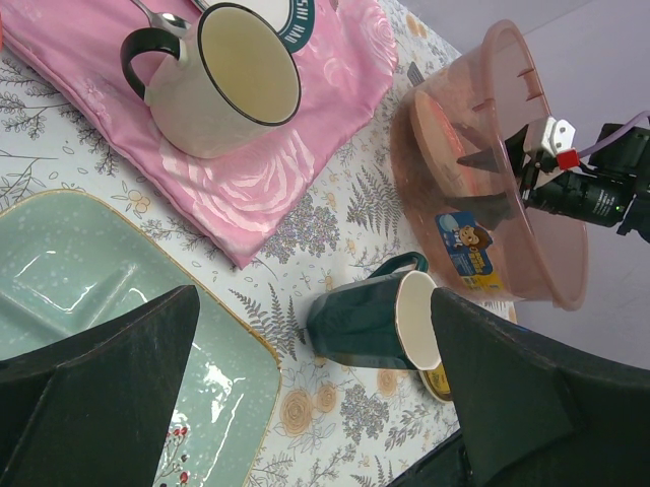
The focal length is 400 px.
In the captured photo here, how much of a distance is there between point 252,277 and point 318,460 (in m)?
0.18

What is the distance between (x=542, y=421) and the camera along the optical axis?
0.249 feet

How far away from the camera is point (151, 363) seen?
0.11 meters

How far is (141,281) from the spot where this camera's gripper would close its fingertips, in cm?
15.0

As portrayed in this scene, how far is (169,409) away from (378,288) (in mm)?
230

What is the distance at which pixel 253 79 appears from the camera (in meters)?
0.32

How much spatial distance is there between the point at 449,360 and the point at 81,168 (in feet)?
0.85

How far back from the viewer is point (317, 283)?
1.346 ft

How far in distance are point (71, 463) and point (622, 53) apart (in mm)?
1003

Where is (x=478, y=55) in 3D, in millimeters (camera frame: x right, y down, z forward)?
(194, -231, 474)

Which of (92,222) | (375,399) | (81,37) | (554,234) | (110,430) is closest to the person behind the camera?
(110,430)

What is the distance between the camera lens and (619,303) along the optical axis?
742mm

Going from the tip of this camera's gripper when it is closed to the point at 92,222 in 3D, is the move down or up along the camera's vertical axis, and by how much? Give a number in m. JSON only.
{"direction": "up", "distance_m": 0.032}

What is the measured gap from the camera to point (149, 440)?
0.11 meters

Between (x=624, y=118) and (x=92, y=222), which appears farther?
(x=624, y=118)

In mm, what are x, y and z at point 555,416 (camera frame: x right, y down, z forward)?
(43, 31, 72)

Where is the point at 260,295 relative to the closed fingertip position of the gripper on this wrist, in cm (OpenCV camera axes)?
(-4.9, 2.5, 20.6)

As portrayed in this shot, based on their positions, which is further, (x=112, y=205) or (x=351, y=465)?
(x=351, y=465)

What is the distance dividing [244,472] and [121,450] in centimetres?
21.1

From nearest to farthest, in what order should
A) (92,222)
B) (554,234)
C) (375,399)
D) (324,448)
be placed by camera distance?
(92,222)
(324,448)
(375,399)
(554,234)

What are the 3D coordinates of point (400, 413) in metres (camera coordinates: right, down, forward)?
(0.100, 0.199, 0.473)

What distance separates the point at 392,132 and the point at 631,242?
1.716 ft

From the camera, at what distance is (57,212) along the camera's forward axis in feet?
0.71

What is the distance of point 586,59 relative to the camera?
78.4 centimetres

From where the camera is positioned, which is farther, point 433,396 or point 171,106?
point 433,396

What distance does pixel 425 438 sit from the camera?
502 millimetres

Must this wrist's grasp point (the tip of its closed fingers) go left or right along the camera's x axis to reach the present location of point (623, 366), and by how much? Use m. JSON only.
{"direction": "right", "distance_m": 0.060}
